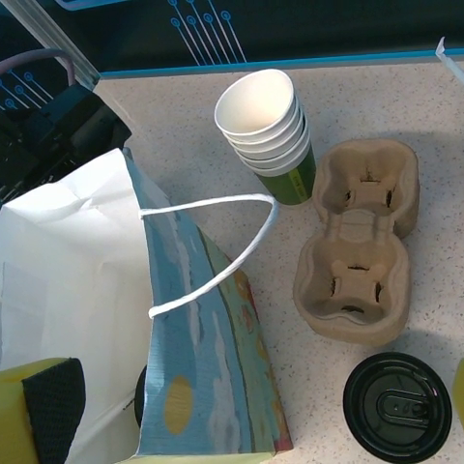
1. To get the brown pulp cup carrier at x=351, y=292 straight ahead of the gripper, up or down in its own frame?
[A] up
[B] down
B
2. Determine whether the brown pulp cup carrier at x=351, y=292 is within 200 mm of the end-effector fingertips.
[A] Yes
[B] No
B
